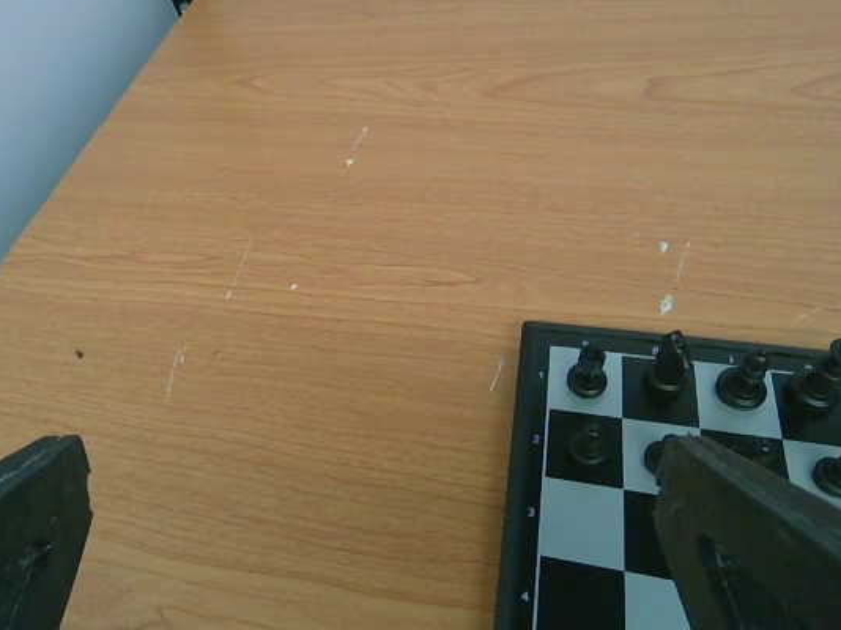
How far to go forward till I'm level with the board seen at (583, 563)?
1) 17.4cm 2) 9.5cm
2

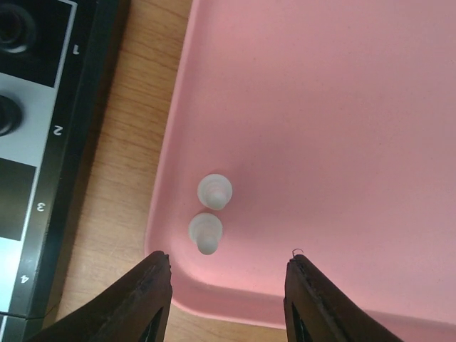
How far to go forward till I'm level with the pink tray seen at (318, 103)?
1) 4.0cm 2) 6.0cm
2

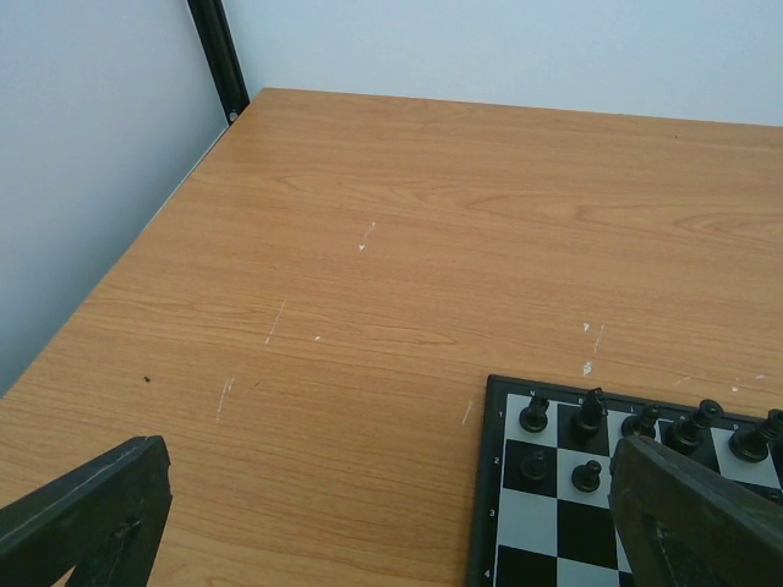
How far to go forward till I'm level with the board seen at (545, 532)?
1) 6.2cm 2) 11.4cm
2

